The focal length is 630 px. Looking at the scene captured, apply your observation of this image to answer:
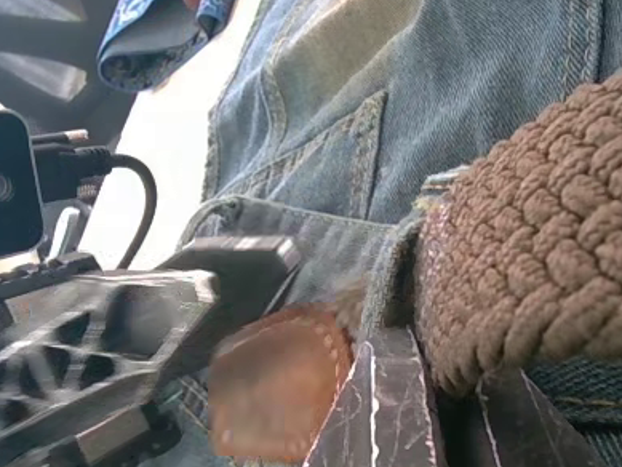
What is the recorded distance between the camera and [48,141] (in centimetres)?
20.3

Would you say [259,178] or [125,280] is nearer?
[125,280]

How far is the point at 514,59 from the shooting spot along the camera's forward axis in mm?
153

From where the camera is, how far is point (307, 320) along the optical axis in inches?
4.93

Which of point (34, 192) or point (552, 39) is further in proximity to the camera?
point (34, 192)

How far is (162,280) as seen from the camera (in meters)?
0.14

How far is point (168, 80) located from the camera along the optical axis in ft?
1.80

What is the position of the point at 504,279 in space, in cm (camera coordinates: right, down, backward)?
(2.0, 0.5, -6.2)

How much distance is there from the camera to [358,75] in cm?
23.0

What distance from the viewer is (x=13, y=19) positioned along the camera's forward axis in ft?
3.28

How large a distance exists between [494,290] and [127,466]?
0.13 meters

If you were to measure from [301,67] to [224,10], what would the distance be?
20.5cm

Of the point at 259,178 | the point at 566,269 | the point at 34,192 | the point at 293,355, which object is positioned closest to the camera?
the point at 566,269

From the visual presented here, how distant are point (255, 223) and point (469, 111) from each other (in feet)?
0.35

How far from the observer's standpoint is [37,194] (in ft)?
0.60

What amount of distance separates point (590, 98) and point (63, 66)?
1.08 meters

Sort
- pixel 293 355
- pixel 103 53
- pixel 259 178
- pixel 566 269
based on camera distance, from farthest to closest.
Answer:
pixel 103 53 > pixel 259 178 > pixel 293 355 > pixel 566 269

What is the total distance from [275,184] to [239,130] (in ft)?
0.27

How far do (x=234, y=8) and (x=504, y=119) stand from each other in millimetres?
352

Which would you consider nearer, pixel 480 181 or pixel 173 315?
pixel 480 181

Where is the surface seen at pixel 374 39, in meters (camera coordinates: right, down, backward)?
(0.023, -0.070, -0.231)

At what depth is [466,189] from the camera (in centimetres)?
8.0

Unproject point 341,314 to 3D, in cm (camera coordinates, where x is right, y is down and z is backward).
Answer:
(0.6, 1.6, -12.5)
